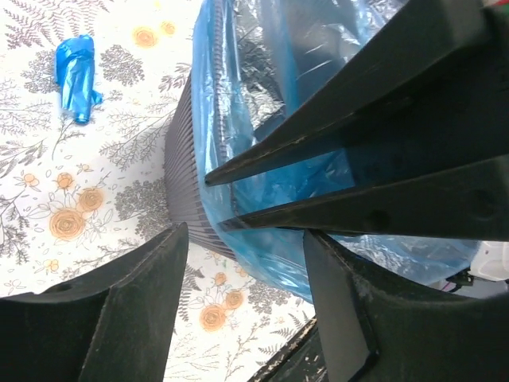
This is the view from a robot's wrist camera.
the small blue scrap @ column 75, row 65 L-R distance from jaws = Left: 220 millimeters.
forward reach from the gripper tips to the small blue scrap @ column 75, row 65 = 293 millimeters.
